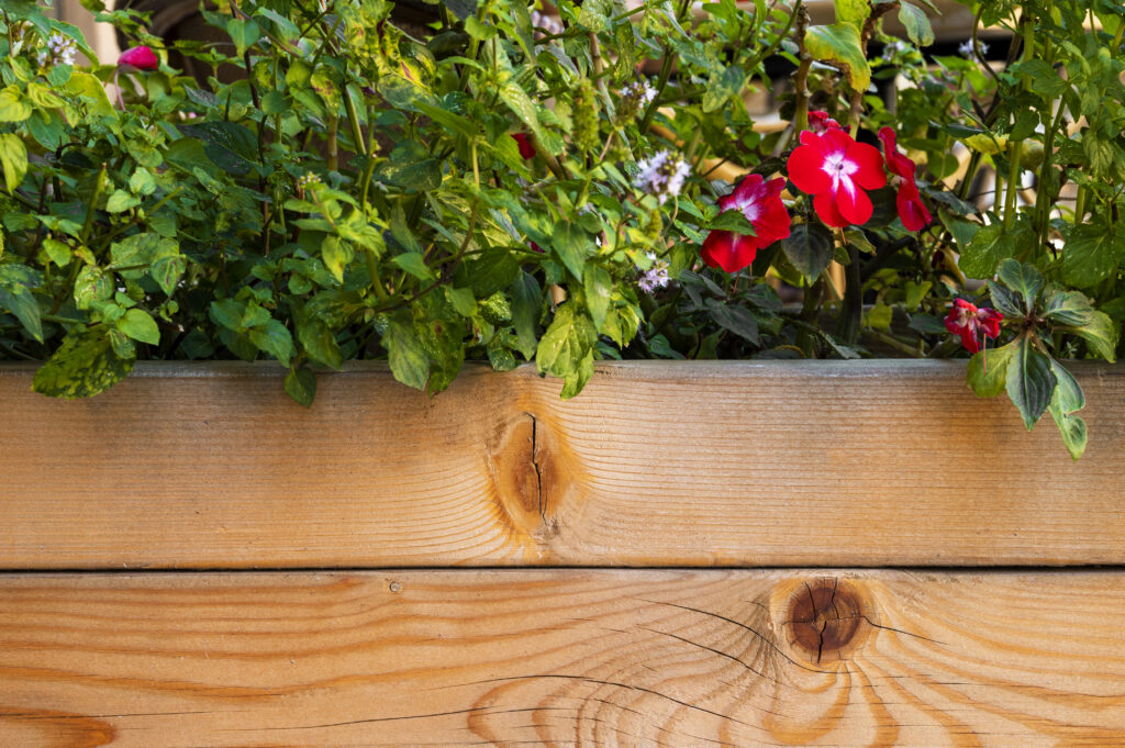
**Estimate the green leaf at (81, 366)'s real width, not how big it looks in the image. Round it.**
~1in.

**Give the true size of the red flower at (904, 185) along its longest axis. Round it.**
~2in.

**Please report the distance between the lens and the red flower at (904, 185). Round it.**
~23in.

